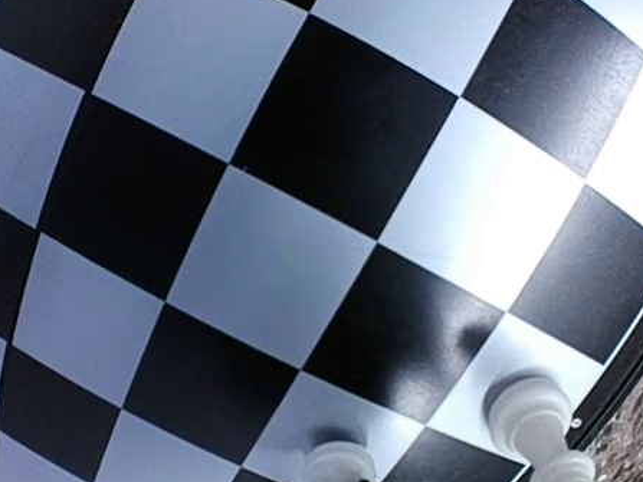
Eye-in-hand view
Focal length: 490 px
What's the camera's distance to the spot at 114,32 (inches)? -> 3.3
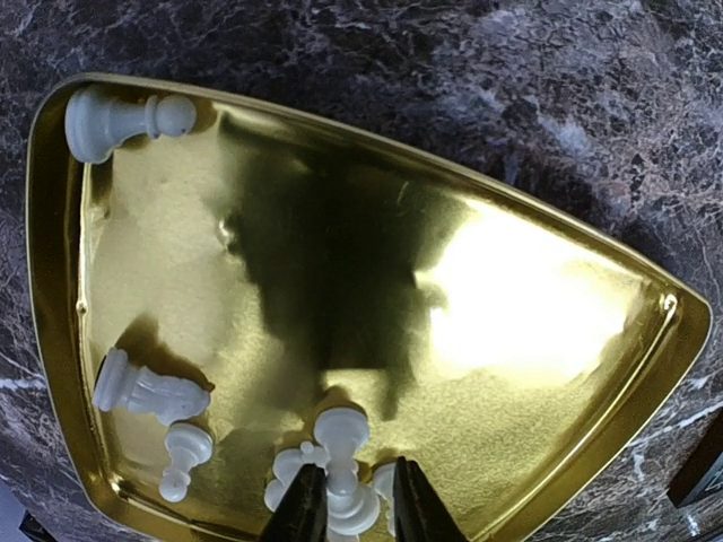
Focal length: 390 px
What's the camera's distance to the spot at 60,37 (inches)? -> 2.4
